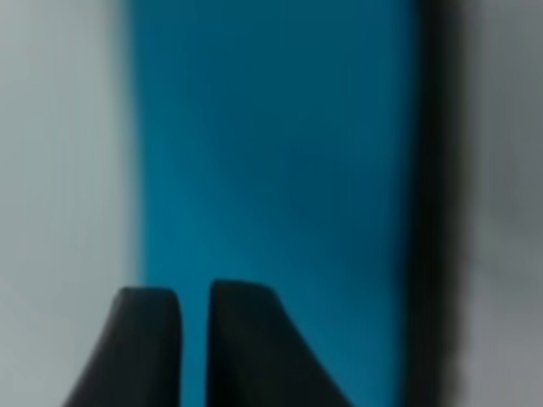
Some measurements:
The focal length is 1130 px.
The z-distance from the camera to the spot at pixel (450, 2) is 15.5 cm.
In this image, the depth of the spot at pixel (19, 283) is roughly 22.4 cm.
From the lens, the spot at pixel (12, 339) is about 22.8 cm away.
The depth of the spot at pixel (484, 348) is 16.2 cm.
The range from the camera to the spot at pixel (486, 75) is 15.4 cm.
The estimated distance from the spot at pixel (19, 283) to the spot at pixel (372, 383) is 8.3 cm.
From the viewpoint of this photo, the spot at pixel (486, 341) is 16.1 cm away.
